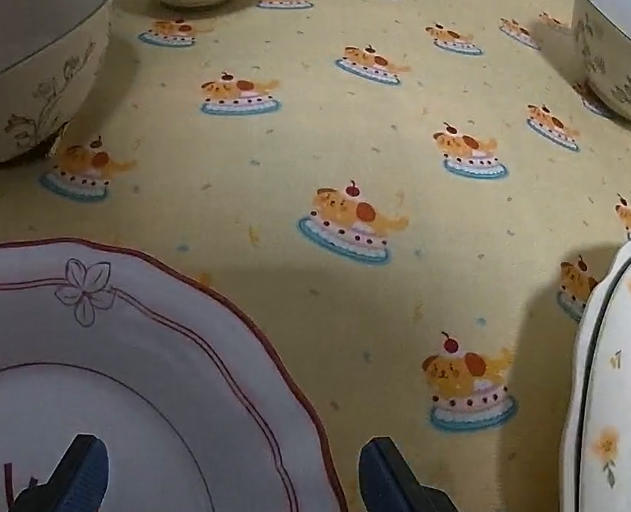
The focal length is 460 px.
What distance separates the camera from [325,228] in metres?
0.18

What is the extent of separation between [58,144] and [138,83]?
0.06 meters

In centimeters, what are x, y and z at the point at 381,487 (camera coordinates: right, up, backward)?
(1.7, -5.2, -9.5)

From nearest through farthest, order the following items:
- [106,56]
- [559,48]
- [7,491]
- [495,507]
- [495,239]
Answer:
[7,491], [495,507], [495,239], [106,56], [559,48]

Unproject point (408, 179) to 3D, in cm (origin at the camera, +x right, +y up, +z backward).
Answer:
(4.2, 3.4, -20.1)

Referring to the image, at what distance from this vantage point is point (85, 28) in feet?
0.42

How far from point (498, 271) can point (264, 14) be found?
20.7cm

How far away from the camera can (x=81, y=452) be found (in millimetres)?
89

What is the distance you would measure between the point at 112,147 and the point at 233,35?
0.11 m

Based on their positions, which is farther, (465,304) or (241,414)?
(465,304)

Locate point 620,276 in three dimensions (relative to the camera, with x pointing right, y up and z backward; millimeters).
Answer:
(116, -2, -146)

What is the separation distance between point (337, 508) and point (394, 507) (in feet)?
0.06

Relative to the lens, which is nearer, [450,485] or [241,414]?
[241,414]

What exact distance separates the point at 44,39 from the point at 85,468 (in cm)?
19.3

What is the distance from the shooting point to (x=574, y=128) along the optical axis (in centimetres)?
25.5

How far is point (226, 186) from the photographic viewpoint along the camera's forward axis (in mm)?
184

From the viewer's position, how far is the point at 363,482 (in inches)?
4.20

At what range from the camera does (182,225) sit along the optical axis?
17.2 cm

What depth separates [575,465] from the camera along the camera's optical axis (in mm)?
108

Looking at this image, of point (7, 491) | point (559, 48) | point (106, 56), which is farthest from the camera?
point (559, 48)

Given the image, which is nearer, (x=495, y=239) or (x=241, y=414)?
(x=241, y=414)

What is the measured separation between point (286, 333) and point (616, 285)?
0.12 metres

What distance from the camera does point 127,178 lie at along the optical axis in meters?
0.18
